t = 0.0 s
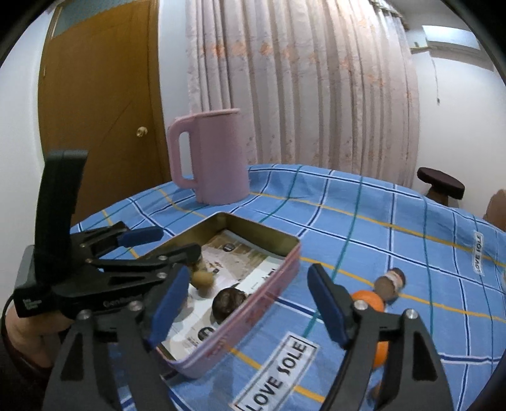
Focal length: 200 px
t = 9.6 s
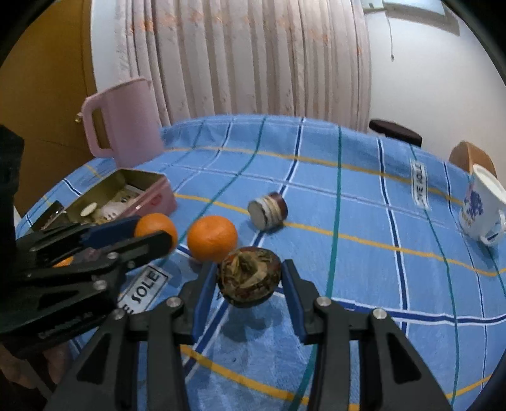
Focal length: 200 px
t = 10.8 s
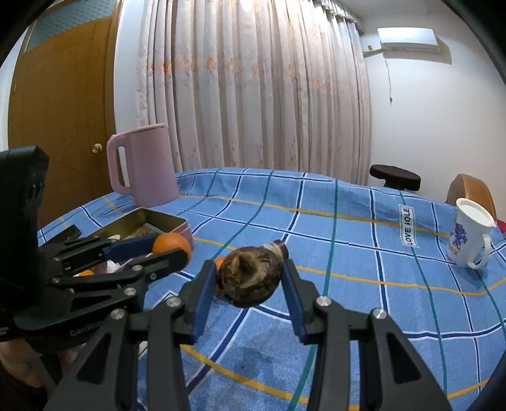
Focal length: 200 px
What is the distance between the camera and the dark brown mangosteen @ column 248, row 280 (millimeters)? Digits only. 104
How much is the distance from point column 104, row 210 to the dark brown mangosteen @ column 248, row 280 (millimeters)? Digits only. 519
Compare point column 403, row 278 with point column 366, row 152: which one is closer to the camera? point column 403, row 278
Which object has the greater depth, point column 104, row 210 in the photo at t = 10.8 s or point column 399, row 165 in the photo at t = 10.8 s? point column 399, row 165 in the photo at t = 10.8 s
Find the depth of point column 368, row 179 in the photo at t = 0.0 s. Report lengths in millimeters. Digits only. 356
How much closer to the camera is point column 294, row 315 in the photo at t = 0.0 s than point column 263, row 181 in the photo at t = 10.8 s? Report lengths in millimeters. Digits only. 257
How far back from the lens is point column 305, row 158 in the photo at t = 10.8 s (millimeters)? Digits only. 1491
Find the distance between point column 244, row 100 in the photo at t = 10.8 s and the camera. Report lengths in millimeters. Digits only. 1149
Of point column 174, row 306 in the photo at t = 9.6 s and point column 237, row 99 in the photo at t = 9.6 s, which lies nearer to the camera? point column 174, row 306 in the photo at t = 9.6 s
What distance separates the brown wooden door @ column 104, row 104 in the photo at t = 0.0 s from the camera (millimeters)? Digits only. 690
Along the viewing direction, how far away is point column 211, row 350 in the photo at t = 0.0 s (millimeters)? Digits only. 128
